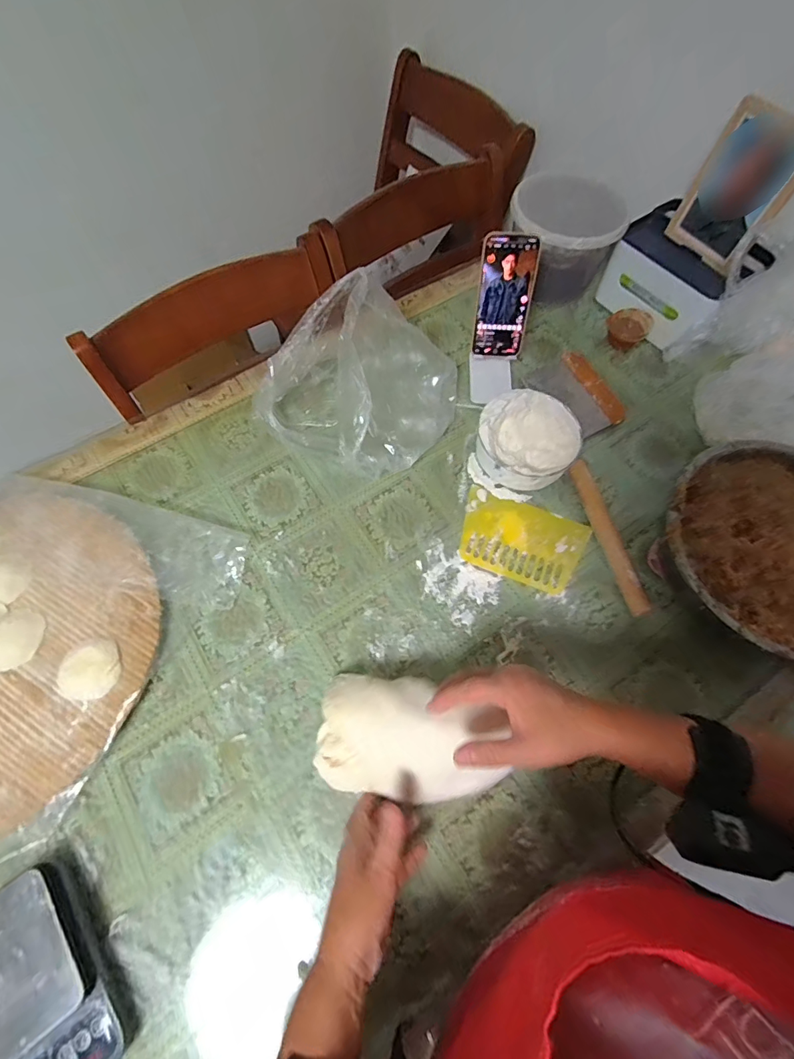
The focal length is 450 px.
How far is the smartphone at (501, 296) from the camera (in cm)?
64.7
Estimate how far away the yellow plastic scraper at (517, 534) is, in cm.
61.9
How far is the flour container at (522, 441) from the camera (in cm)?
64.7
